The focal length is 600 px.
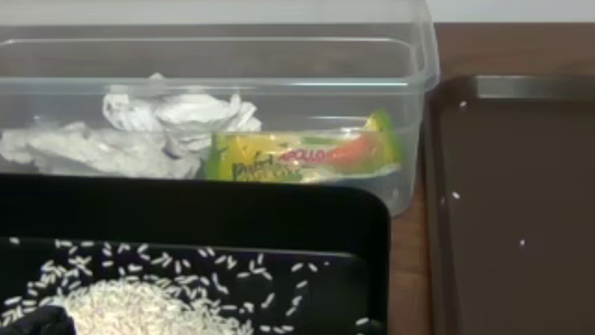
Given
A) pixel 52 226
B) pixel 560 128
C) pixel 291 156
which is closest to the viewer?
pixel 291 156

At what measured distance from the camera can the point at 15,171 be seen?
36.1cm

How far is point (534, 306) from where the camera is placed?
0.302 metres

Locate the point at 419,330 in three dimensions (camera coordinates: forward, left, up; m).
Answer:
(0.296, -0.060, -0.079)

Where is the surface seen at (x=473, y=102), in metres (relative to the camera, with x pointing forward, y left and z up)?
(0.470, -0.141, 0.052)

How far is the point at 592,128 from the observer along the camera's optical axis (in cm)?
42.9

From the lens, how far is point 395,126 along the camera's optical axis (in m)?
0.315

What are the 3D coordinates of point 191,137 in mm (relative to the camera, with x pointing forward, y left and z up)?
(331, 56, 17)

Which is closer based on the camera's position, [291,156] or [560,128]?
[291,156]

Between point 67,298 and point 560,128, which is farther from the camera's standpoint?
point 560,128

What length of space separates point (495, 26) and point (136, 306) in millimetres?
441

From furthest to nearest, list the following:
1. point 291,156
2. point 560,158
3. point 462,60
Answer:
1. point 462,60
2. point 560,158
3. point 291,156

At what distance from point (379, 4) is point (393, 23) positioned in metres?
0.016

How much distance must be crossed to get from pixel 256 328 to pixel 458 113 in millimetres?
245

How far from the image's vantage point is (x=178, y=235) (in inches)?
13.82

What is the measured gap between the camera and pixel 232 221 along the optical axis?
1.120ft

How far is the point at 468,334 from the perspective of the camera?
0.292 metres

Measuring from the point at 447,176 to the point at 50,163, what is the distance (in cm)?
24.3

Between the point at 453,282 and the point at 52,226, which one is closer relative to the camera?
the point at 453,282

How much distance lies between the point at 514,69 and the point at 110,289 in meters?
0.371

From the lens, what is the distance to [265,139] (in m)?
0.326

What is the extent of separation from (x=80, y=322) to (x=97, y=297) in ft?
0.056

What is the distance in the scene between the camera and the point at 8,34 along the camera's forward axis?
17.56 inches
